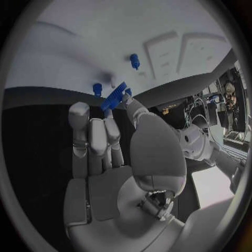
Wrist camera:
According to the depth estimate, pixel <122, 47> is 7.7 centimetres from the camera.
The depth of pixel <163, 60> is 9.9 centimetres.
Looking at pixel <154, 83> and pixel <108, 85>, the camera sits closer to pixel <108, 85>.
